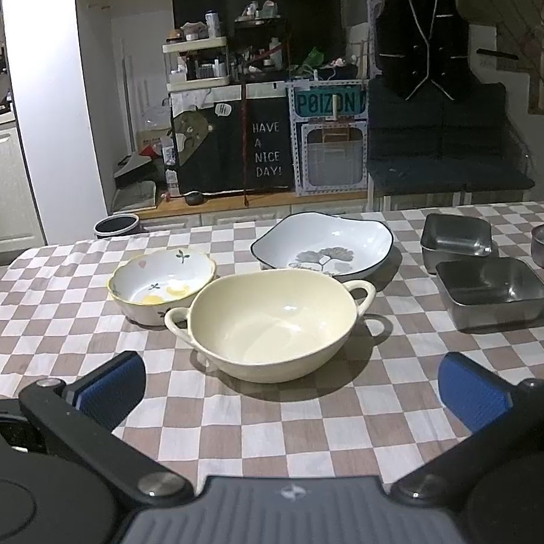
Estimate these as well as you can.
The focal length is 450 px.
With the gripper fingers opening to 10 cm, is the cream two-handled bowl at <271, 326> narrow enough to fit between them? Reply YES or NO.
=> NO
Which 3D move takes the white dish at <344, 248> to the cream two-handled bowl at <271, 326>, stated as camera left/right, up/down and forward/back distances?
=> Left by 10.5 cm, then down by 9.4 cm, then back by 16.0 cm
